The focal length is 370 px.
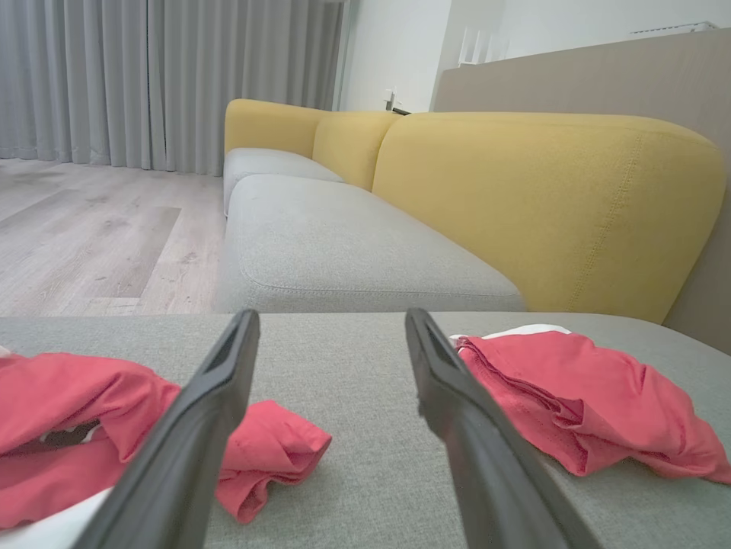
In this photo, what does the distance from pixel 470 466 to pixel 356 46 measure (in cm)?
330.8

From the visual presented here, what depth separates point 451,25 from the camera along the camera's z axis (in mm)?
1729

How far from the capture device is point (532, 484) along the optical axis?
59 millimetres

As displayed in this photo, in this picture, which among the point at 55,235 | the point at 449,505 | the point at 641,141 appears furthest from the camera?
the point at 55,235

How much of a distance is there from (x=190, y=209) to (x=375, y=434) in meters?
2.200

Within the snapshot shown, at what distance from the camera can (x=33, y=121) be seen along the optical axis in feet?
8.845

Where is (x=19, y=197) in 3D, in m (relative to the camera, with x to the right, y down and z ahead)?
(-1.854, -0.418, 1.801)

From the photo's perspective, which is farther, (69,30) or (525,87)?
(69,30)

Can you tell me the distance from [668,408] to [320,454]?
0.253m

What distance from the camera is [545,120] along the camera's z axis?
2.888ft

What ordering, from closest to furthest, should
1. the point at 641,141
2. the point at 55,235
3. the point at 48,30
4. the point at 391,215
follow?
the point at 641,141, the point at 391,215, the point at 55,235, the point at 48,30

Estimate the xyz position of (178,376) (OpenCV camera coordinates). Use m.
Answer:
(-0.139, 0.076, 0.262)

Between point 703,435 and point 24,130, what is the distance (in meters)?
4.029

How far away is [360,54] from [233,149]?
46.53 inches

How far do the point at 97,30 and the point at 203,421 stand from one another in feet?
12.500

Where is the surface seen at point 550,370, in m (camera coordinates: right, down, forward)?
(0.142, 0.074, 0.297)

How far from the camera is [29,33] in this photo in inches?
98.69

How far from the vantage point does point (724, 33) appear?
2.590 feet

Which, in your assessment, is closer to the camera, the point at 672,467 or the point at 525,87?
the point at 672,467

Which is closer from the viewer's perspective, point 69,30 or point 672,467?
point 672,467

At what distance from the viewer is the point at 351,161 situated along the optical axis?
6.173 feet

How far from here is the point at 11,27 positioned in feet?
8.051

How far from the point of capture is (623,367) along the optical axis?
333mm
